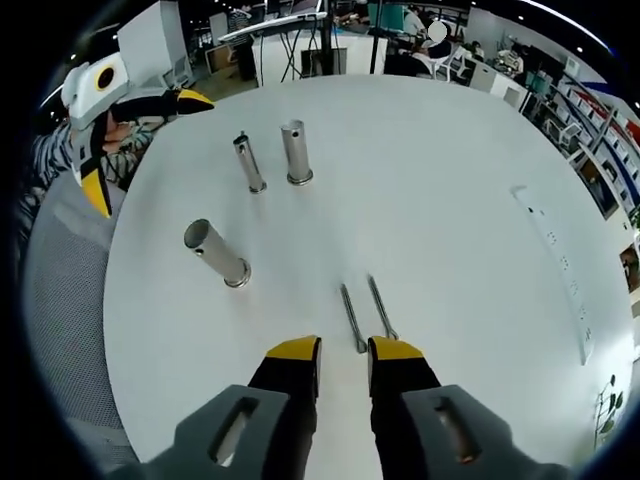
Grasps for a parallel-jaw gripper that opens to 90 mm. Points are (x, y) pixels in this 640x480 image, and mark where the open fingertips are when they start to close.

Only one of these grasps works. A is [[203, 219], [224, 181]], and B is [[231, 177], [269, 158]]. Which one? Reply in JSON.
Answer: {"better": "B", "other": "misses"}

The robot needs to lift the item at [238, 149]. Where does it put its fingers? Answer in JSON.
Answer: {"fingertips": [[232, 168], [267, 164]]}

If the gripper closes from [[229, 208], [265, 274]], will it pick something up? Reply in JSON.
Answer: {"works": false, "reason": "slips"}

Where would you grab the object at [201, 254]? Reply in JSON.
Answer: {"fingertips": [[199, 279], [238, 233]]}

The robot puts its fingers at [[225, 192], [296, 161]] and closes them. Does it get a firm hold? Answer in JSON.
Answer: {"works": false, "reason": "finger_hits_object"}

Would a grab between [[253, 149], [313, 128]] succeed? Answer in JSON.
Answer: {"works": false, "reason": "misses"}

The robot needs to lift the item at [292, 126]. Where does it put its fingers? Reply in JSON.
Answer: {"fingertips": [[262, 166], [328, 142]]}

